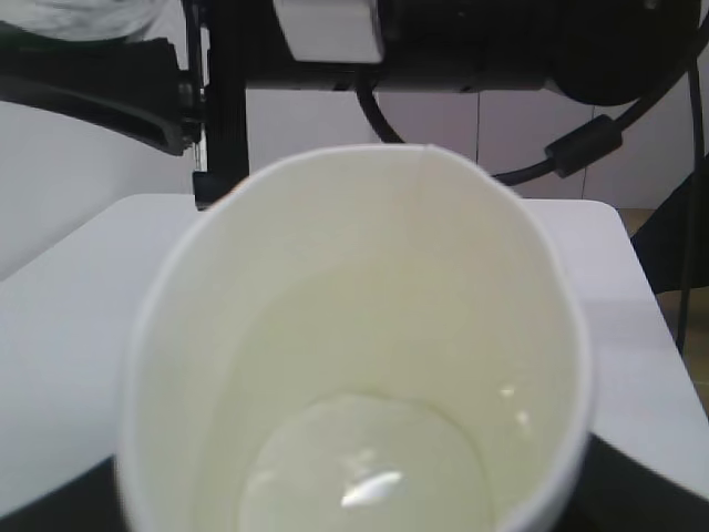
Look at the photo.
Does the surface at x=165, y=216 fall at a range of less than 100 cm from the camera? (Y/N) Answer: Y
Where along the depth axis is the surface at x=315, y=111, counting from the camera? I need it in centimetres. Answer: 85.9 cm
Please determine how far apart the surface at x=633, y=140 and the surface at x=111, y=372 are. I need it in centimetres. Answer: 186.2 cm
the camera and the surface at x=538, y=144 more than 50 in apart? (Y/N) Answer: Y
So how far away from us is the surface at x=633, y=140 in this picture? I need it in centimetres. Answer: 182.7 cm
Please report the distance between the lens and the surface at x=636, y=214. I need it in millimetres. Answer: 2023 mm
